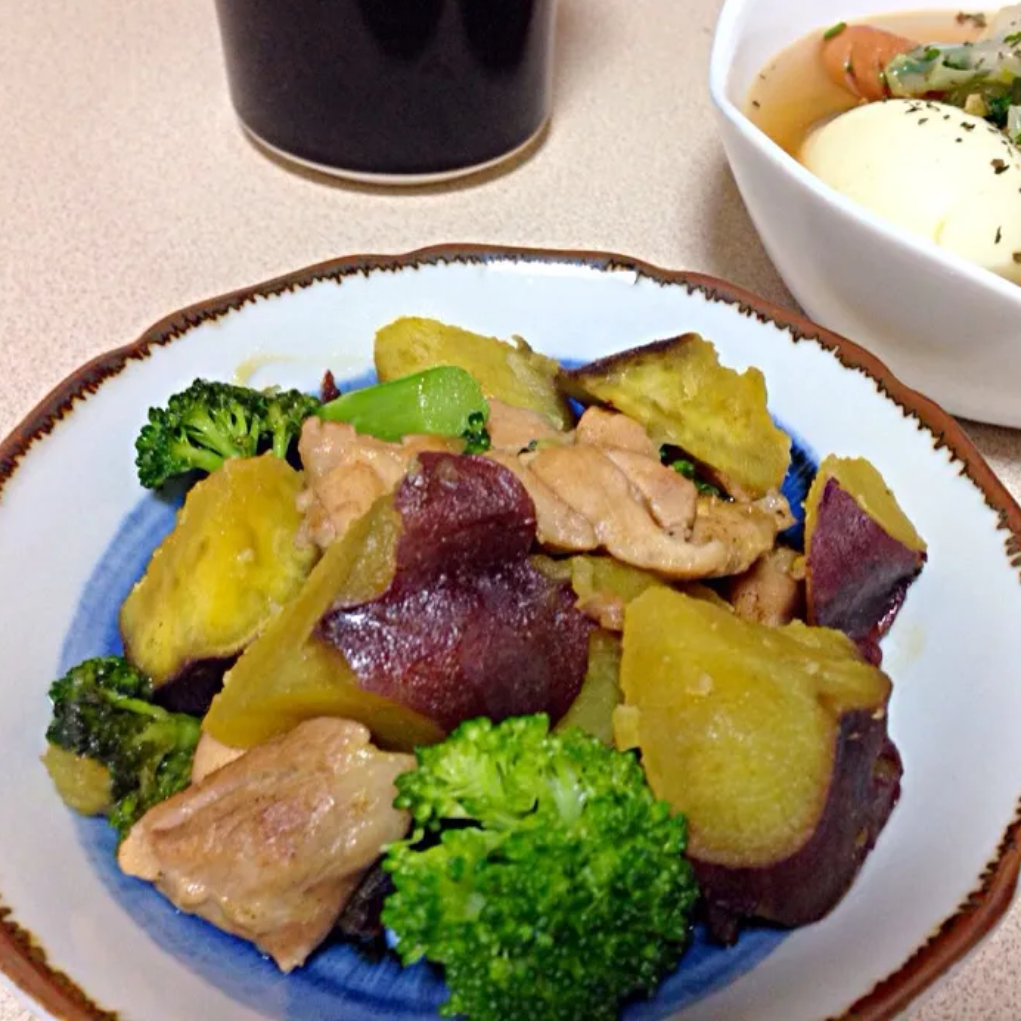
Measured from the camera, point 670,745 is 0.24 m away.
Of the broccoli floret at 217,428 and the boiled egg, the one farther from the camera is the boiled egg.
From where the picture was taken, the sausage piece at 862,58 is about 0.39 m away.
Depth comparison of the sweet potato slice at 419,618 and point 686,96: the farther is point 686,96.
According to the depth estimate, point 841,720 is 0.24 m from the camera.
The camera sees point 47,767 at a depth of 0.25 m.
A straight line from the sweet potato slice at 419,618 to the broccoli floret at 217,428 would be 0.06 m long.
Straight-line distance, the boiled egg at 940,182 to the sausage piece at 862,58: 0.08 m.
